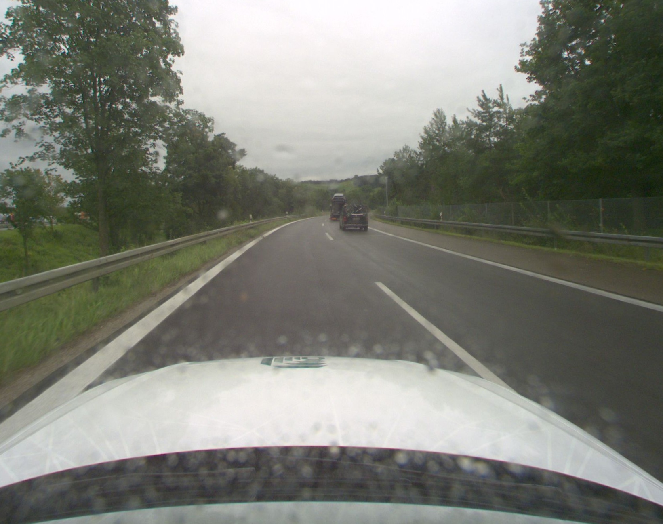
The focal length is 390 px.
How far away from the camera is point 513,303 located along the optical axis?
704 cm

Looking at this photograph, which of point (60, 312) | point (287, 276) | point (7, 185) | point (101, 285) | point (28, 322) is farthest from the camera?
point (7, 185)

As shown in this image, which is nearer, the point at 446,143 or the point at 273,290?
the point at 273,290

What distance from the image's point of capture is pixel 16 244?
39.8m

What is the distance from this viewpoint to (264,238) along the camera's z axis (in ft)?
70.0

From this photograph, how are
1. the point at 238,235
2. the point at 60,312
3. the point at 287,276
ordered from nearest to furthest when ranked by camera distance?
the point at 60,312 < the point at 287,276 < the point at 238,235

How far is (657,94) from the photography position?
13984 mm

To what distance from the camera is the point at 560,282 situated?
30.0 ft

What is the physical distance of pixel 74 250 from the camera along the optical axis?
55250 millimetres

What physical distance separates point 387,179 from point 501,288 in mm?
62102

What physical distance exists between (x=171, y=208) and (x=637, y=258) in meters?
16.8

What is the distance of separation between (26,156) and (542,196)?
24.8 metres

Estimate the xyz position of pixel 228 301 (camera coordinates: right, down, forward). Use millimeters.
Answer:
(-1812, 666, 6708)

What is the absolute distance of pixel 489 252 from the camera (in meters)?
15.2

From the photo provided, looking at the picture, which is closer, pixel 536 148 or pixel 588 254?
pixel 588 254

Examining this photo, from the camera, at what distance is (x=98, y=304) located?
5666mm

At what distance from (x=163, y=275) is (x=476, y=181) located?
27257 mm

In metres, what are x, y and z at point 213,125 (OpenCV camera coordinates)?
(-5.33, -6.00, 16.39)

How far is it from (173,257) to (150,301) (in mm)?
4108

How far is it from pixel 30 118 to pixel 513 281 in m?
19.0

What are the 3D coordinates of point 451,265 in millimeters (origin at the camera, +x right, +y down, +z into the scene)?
(3288, 26, 11639)

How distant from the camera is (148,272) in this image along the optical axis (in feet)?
22.4

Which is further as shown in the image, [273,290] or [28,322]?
[273,290]
